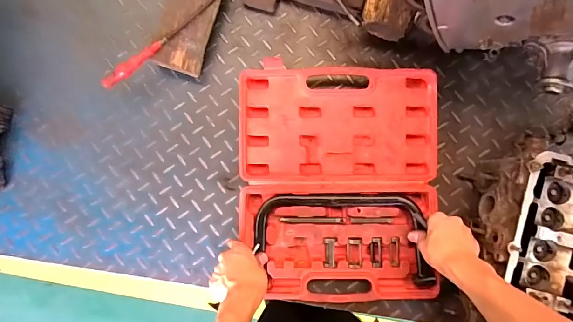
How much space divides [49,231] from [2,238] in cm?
8.4

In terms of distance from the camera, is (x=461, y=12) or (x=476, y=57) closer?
(x=461, y=12)

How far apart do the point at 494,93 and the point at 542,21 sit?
206mm

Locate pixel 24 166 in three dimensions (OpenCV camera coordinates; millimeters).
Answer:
(-482, 10, 632)

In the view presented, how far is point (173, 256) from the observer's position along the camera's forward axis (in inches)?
24.80

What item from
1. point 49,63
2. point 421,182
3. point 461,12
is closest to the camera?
point 461,12

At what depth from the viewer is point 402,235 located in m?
0.594

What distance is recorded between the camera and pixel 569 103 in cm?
62.4

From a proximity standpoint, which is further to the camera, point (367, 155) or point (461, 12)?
point (367, 155)

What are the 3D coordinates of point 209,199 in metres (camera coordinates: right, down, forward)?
(-0.140, 0.071, 0.628)

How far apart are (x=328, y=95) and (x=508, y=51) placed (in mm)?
334

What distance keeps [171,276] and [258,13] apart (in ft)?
1.662

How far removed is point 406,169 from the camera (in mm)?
606

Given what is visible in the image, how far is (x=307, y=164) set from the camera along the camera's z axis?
1.997ft

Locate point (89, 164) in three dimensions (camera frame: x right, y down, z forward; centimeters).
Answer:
(-36.0, 0.6, 62.8)

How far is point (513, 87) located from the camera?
622 mm

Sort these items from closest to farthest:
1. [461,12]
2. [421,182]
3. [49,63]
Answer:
1. [461,12]
2. [421,182]
3. [49,63]

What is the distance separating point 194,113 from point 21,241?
15.52 inches

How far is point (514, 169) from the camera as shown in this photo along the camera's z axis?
510mm

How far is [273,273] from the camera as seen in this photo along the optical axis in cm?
59.3

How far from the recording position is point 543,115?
0.612 meters

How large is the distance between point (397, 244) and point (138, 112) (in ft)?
1.716

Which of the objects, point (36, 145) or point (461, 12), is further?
point (36, 145)
